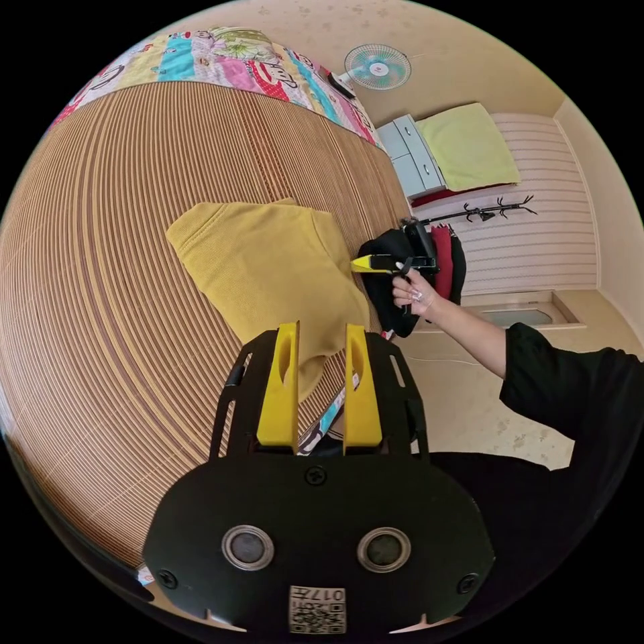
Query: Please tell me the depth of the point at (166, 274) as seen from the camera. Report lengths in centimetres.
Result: 17.2 centimetres
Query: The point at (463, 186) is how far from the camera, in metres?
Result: 1.313 metres
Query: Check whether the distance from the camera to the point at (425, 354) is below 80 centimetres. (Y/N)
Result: N
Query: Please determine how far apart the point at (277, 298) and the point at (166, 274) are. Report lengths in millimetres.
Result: 161 millimetres
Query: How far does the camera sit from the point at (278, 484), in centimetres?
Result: 4.3 centimetres
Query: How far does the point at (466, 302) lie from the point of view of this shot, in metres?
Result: 2.176 metres
